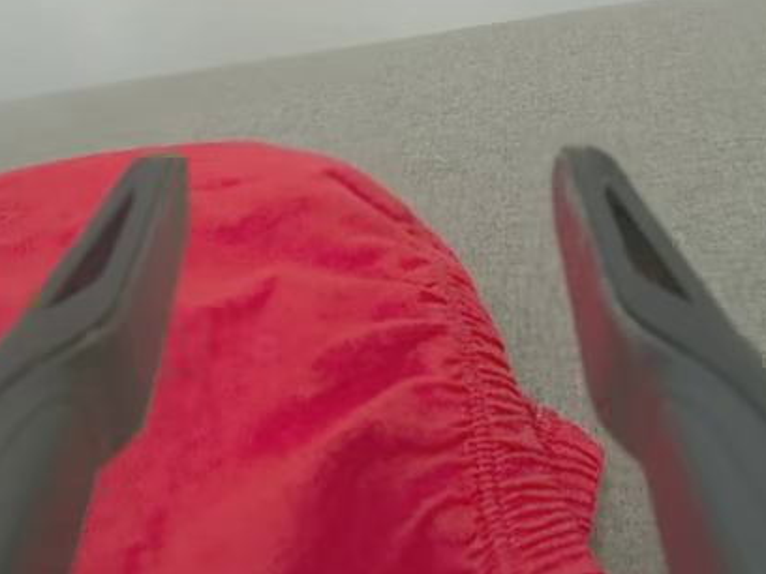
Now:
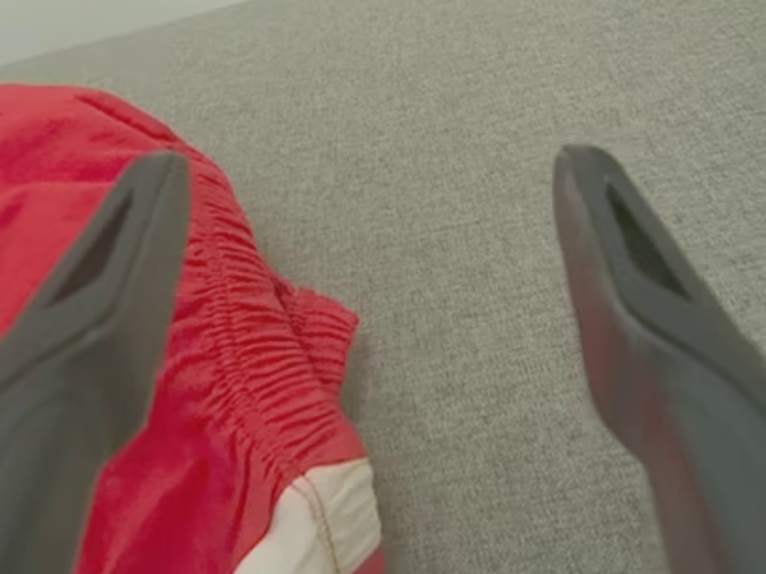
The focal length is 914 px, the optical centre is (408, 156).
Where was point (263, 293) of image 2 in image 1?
[523, 428]
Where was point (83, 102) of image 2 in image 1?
[330, 177]
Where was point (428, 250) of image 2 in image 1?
hidden
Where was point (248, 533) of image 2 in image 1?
out of view
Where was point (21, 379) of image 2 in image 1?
on the gripper
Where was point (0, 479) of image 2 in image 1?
on the gripper
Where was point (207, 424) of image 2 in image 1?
out of view
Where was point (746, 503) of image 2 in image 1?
on the gripper
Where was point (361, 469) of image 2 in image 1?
out of view
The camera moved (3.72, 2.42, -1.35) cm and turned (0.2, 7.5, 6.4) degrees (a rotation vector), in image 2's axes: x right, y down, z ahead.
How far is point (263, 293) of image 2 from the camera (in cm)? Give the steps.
Same point in image 1: (523, 428)
Lens distortion: small
Corrected for the turn = (523, 428) rotated by (-0.2, -7.5, -6.4) degrees = (433, 421)
Parallax in x = 433 - 263 = 170 px
Pixels from centre = 433 - 408 = 25 px
Depth = (focal length * move right - pixels from centre * move ahead) / parallax = (914 * 3.72 - 25 * (-1.35)) / 170 = (3400.08 - (-33.75)) / 170 = 3433.83 / 170 = 20.2 cm
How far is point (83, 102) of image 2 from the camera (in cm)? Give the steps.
Same point in image 1: (330, 177)
Lens distortion: small
Corrected for the turn = (330, 177) rotated by (-0.2, -7.5, -6.4) degrees = (211, 196)
Parallax in x = 211 - 83 = 128 px
Pixels from centre = 211 - 408 = -197 px
Depth = (focal length * move right - pixels from centre * move ahead) / parallax = (914 * 3.72 - (-197) * (-1.35)) / 128 = (3400.08 - 265.95) / 128 = 3134.13 / 128 = 24.5 cm
